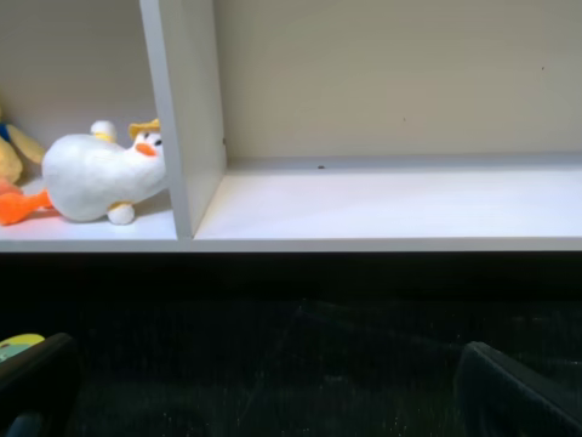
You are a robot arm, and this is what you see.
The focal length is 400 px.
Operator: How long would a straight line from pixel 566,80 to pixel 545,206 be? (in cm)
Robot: Estimated: 18.9 cm.
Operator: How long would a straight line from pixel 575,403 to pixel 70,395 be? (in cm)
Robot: Estimated: 10.3 cm.
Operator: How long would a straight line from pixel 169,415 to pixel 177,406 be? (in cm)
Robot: Estimated: 0.8 cm.
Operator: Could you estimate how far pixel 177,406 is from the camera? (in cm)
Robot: Maybe 26.8 cm.
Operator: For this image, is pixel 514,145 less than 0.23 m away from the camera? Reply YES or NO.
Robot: NO
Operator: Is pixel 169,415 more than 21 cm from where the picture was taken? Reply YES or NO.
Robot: YES
